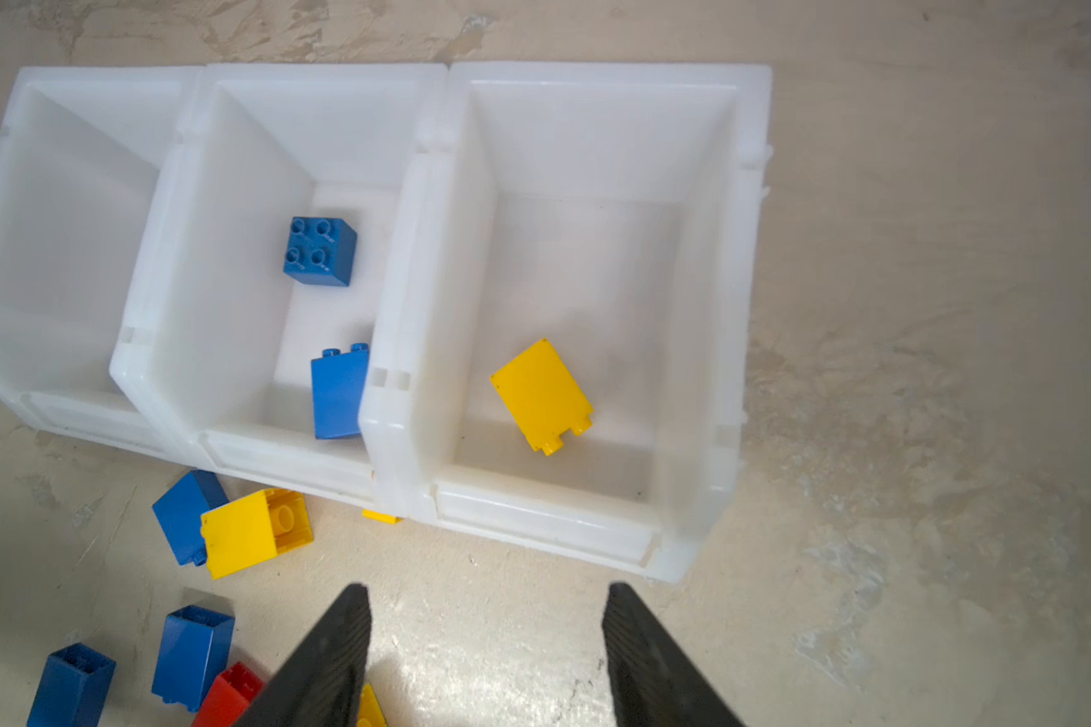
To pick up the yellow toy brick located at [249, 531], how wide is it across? 0.031 metres
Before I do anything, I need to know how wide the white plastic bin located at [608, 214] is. 0.121 metres
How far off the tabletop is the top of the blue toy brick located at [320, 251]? 0.028 metres
